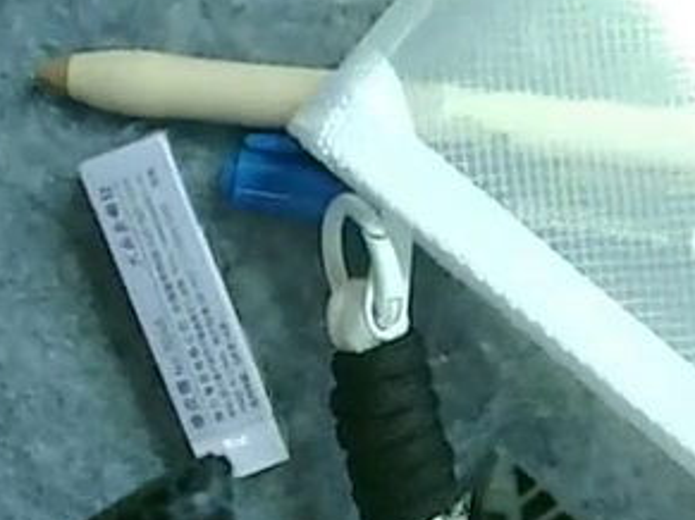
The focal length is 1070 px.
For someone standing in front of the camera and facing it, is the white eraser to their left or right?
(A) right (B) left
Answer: A
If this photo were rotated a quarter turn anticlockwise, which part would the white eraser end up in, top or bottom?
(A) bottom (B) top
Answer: A
